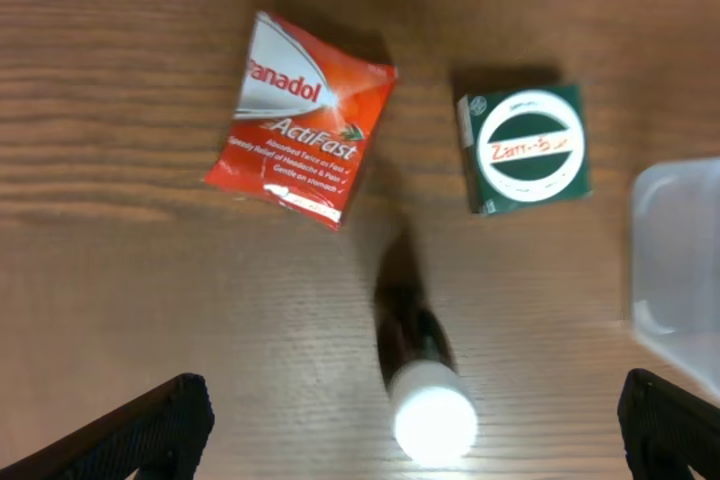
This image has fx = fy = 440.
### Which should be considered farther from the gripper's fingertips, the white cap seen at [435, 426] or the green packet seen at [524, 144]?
The green packet

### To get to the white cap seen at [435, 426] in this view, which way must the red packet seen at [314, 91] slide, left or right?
Right

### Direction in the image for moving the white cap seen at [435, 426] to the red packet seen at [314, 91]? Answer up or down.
Up

